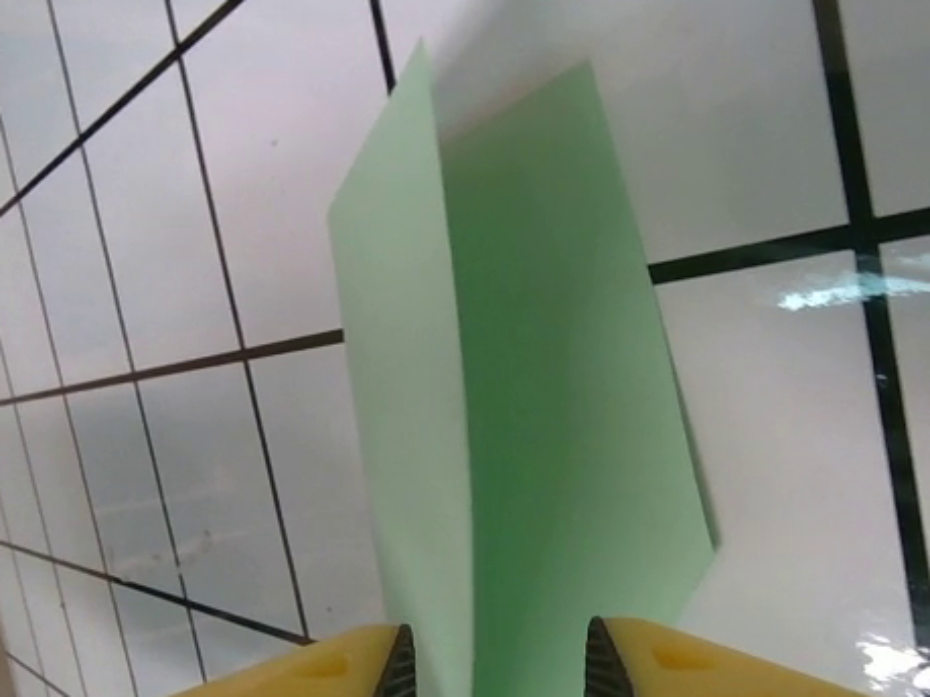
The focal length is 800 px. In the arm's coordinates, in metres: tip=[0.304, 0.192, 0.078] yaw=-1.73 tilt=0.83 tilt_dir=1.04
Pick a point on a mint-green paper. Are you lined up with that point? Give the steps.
Mint-green paper: at (527, 458)
Going straight down, the gripper lands at: (775, 504)
Error right in the image ≈ -0.057 m
Error up in the image ≈ -0.003 m
Image right, in the arm's axes = (cos(yaw), sin(yaw)) = (cos(-1.73), sin(-1.73)) = (-0.159, -0.987)
Image up, in the arm's axes = (-sin(yaw), cos(yaw)) = (0.987, -0.159)
Move = error right × image right + error up × image up = -0.057 × (-0.159, -0.987) + (-0.003) × (0.987, -0.159) = (0.006, 0.057) m
New position = tip + move = (0.304, 0.192) + (0.006, 0.057) = (0.310, 0.249) m
Distance to move = √(0.006² + 0.057²) = 0.057 m
Lined up (within 0.02 m)? 0.057 ≥ 0.02, so no
